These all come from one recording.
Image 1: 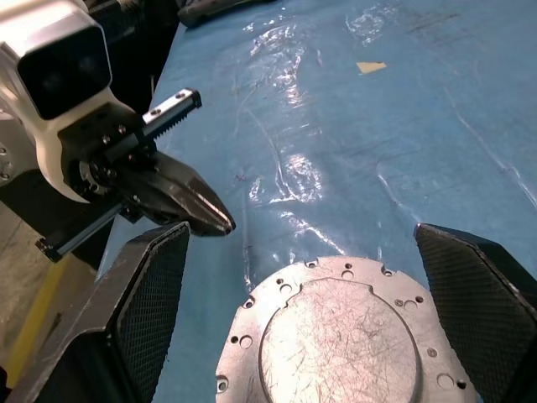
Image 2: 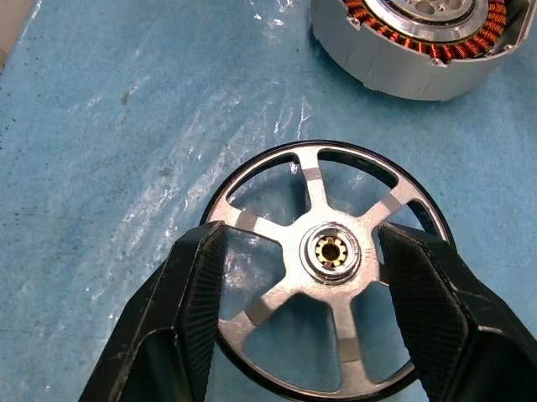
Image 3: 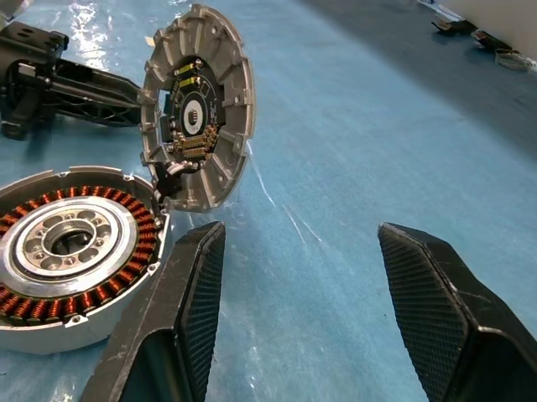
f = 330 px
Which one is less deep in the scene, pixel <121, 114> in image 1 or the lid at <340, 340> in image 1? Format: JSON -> {"result": "lid at <340, 340> in image 1"}
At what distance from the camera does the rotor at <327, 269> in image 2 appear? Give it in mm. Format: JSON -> {"result_mm": 101}
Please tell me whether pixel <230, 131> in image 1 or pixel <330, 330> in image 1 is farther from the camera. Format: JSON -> {"result": "pixel <230, 131> in image 1"}
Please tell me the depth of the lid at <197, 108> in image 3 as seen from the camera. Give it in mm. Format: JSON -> {"result_mm": 156}
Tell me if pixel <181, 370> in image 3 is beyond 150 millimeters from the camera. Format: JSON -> {"result": false}
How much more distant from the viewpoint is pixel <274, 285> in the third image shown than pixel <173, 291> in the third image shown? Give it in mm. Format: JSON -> {"result_mm": 117}
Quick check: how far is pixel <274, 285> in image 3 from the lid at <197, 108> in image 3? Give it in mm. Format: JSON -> {"result_mm": 103}
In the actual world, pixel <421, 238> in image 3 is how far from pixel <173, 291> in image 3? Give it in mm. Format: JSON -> {"result_mm": 61}
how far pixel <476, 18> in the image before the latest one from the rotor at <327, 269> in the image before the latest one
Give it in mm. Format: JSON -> {"result_mm": 129}
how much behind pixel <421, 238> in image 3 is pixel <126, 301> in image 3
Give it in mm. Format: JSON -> {"result_mm": 55}
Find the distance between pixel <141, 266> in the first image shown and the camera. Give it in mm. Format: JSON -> {"result_mm": 73}
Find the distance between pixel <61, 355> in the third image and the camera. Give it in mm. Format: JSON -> {"result_mm": 149}
